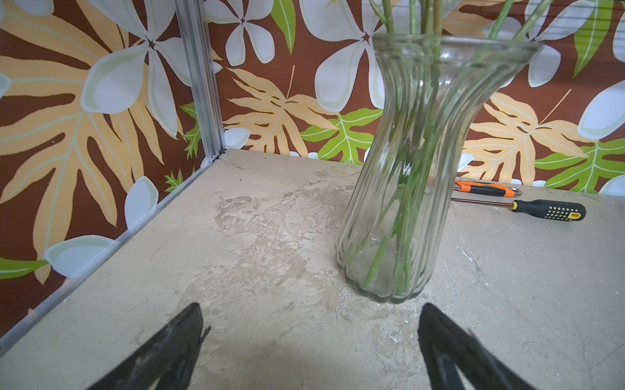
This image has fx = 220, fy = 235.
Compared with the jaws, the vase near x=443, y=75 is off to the right.
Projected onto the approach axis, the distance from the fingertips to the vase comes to 8.0 cm.
